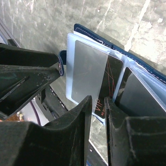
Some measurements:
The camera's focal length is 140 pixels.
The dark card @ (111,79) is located 28 mm from the end effector's fingertips.
